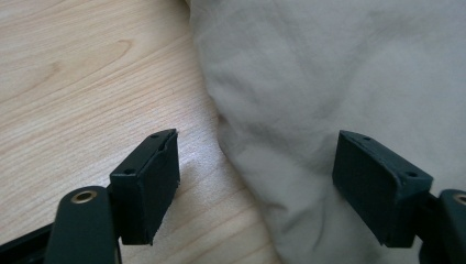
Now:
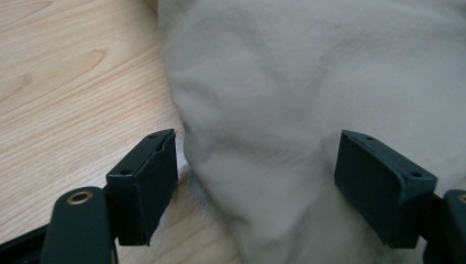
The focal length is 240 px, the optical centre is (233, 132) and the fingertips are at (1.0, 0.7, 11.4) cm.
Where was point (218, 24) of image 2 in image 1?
[253, 15]
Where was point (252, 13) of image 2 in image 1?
[288, 2]
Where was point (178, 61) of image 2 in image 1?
[213, 52]
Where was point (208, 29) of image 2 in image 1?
[243, 20]
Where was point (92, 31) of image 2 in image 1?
[119, 21]
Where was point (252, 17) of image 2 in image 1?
[288, 5]
